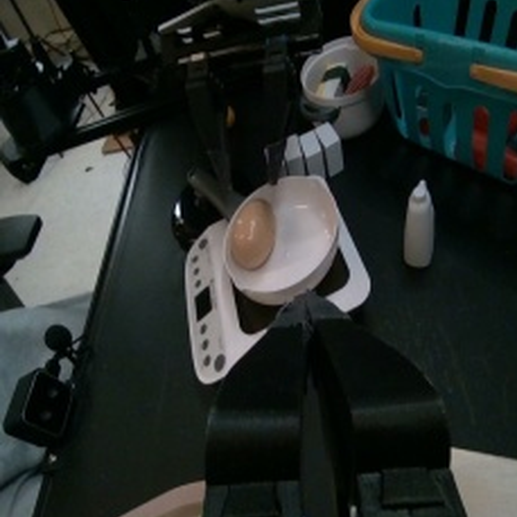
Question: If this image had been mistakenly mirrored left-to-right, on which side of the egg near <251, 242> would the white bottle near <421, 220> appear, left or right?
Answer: Left.

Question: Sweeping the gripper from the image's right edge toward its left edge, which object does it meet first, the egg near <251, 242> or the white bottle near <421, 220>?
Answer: The white bottle.

